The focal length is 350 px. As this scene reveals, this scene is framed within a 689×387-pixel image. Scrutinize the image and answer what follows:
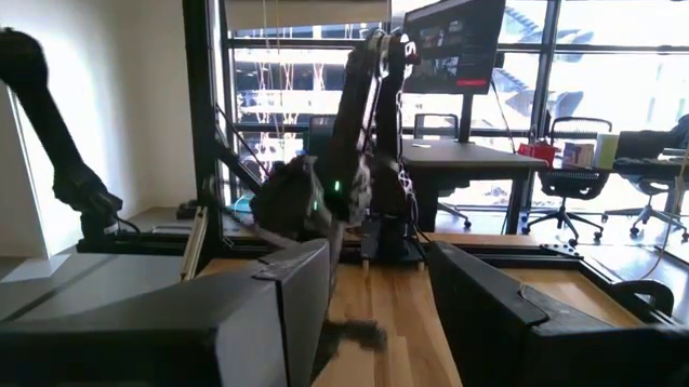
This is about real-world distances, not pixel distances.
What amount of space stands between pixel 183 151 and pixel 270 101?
3.345 feet

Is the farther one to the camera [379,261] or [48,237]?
[48,237]

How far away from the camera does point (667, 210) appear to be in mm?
3006

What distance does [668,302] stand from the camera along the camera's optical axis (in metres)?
0.54

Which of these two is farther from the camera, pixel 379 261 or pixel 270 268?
pixel 379 261

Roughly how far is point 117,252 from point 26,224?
2.60m

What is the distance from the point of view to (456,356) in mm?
85

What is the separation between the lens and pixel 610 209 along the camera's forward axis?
3183mm

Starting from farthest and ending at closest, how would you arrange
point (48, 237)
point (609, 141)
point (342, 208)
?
point (48, 237), point (609, 141), point (342, 208)

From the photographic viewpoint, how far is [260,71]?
140.26 inches

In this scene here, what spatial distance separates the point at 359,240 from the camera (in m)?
0.77

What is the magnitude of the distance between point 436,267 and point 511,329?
0.04 meters

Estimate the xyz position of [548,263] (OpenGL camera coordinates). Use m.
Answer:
(0.404, -0.138, -0.679)

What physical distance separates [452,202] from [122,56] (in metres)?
3.42

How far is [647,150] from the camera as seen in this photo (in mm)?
2275

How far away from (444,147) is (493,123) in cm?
229.8

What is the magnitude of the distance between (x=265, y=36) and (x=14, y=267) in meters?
2.77

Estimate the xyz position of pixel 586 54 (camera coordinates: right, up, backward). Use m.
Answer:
(2.226, 1.277, -3.147)

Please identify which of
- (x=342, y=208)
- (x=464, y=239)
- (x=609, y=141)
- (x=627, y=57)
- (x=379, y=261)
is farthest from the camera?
(x=627, y=57)

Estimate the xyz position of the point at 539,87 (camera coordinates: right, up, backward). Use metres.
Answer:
(1.822, 0.997, -3.223)

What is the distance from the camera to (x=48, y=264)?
2579mm

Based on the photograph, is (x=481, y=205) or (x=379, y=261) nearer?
(x=379, y=261)

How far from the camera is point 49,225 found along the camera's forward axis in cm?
260.6
